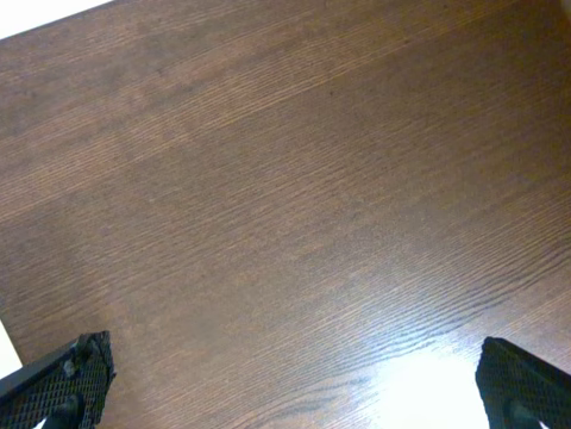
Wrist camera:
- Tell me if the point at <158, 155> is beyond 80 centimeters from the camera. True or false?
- False
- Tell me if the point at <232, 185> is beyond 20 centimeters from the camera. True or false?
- True
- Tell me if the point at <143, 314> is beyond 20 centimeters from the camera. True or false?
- True
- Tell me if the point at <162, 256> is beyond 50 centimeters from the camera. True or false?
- False
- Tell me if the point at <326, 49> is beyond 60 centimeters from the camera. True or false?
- False
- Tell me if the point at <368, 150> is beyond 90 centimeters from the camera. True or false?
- False
